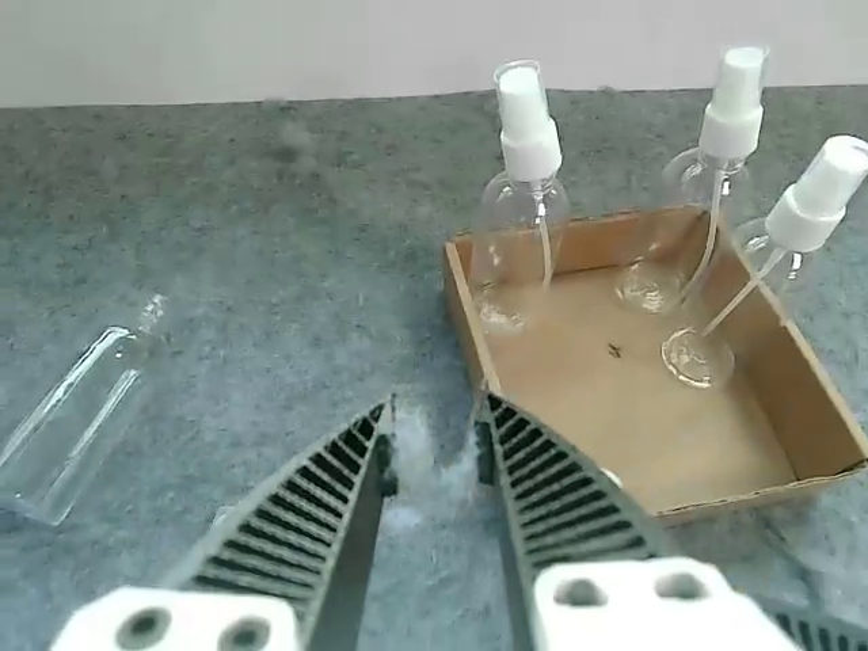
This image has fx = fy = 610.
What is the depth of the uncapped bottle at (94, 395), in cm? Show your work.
Actual size ~ 11.6 cm
Opposite edges: (14, 509), (164, 299)
Size in the image = sqrt((164 - 14)**2 + (509 - 299)**2) = 258 px
Depth = focal length * actual size / size in the image = 610 * 11.6 / 258 = 27.4 cm
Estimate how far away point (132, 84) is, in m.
0.407
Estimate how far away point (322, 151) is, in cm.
38.5
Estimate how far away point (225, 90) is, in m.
0.418
